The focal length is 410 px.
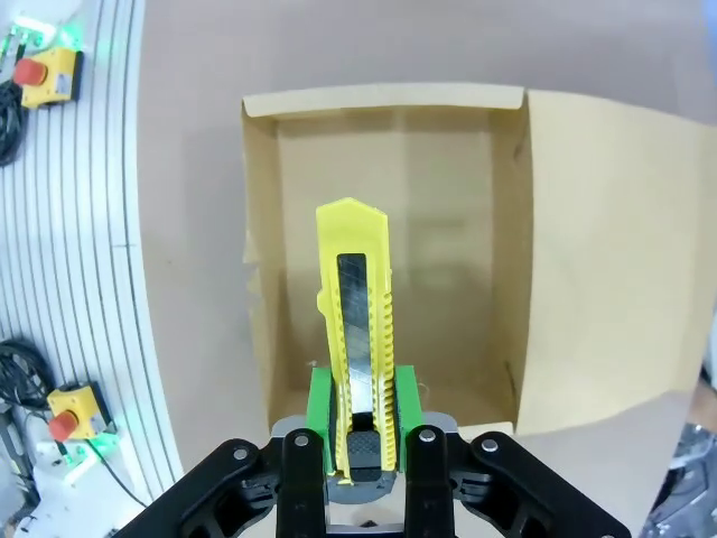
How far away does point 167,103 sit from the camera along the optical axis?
31.4 centimetres

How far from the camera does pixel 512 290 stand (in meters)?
0.287

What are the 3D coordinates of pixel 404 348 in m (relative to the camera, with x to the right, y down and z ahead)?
(0.040, 0.060, 0.348)

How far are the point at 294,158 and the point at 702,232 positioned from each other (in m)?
0.347

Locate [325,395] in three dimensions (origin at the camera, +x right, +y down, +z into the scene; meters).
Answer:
(-0.011, 0.038, 0.127)

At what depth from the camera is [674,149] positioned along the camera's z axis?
230 millimetres

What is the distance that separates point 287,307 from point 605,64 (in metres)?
0.366

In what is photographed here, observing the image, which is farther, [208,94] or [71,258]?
[71,258]

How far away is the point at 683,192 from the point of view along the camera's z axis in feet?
0.779

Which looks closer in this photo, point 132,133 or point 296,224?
point 296,224

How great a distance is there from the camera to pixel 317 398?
0.413 ft

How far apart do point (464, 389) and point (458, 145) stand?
0.204 meters

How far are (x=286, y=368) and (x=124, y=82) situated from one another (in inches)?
17.09

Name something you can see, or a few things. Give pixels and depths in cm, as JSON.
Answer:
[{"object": "knife", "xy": [356, 304], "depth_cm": 12.5}]

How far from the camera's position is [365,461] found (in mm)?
141

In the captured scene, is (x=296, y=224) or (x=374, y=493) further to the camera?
(x=296, y=224)

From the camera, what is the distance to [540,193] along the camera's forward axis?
9.25 inches

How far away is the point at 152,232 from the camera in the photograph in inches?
13.35
